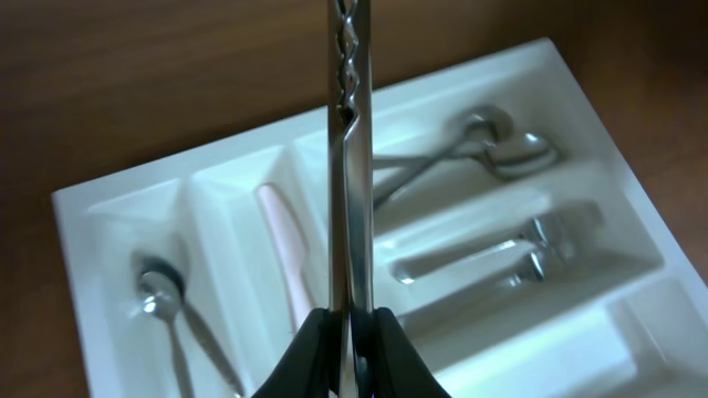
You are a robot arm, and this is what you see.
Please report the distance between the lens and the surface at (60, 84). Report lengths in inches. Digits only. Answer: 13.5
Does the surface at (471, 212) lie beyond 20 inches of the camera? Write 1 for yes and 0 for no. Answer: 0
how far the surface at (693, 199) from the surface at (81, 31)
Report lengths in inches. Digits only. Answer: 24.8
